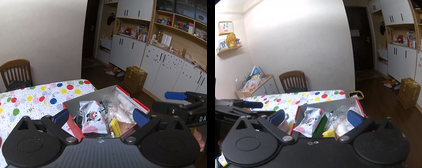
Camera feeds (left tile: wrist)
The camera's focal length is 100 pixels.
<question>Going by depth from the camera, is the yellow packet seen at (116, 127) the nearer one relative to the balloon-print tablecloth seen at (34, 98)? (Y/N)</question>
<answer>Y.</answer>
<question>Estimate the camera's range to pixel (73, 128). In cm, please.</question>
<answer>Around 31.5cm.</answer>
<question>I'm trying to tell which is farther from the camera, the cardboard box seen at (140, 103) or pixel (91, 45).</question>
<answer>Pixel (91, 45).</answer>
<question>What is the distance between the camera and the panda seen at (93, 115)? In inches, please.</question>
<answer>Around 12.5in.</answer>
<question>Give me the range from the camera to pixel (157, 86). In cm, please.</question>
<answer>Around 172.4cm.</answer>
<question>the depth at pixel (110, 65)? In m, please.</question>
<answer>Around 2.800m.</answer>
